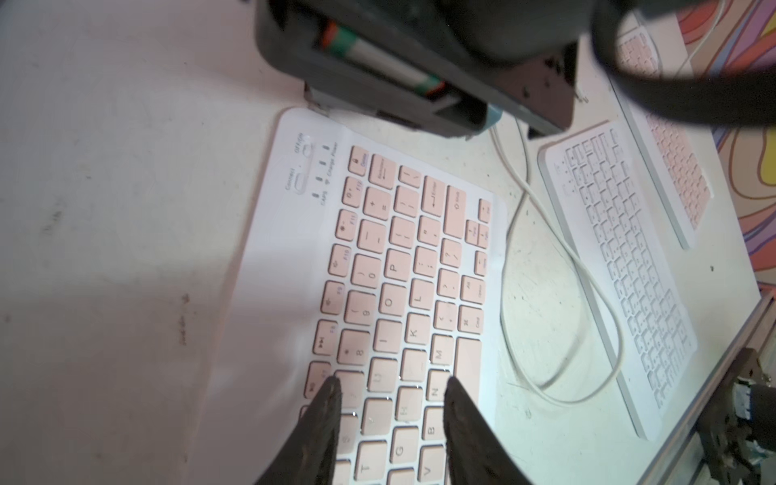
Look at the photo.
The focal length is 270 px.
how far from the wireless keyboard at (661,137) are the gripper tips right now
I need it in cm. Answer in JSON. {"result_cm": 44.2}
